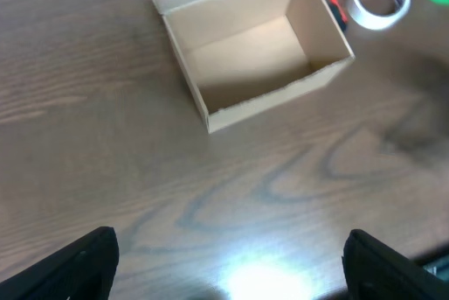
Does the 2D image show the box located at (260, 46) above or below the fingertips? above
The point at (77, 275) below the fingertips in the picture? yes
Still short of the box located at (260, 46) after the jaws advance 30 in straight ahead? no
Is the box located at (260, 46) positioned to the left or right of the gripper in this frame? right
